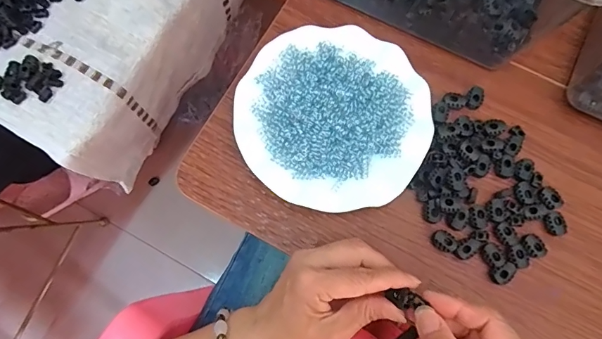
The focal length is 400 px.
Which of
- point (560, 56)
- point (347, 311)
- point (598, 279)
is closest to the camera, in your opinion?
point (347, 311)

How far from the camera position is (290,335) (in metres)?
0.30

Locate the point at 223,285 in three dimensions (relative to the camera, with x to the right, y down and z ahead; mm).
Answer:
(-92, 140, 478)

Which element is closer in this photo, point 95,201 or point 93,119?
point 93,119

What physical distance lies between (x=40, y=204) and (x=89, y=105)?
578 mm

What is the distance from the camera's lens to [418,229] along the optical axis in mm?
377

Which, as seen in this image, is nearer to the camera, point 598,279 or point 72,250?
point 598,279

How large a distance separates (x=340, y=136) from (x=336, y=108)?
0.03m

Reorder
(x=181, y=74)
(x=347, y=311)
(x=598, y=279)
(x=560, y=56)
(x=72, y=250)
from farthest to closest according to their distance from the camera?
(x=72, y=250), (x=181, y=74), (x=560, y=56), (x=598, y=279), (x=347, y=311)

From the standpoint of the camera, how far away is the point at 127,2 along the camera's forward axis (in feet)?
1.52

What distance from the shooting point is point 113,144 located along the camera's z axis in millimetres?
475

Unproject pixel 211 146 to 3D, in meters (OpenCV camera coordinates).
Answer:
(-0.089, -0.023, 0.396)

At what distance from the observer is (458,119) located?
0.40m

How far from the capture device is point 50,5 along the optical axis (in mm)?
454

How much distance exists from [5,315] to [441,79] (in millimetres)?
967

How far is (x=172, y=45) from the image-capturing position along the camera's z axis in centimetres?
48.6

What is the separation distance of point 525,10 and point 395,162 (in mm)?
190

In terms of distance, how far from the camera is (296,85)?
1.269ft

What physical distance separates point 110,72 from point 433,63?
0.35 meters

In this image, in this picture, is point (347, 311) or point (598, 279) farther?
point (598, 279)

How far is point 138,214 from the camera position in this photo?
2.930ft

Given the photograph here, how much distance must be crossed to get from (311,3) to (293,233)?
0.836 feet

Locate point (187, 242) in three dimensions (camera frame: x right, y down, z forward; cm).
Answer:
(-26.4, 16.9, 92.5)
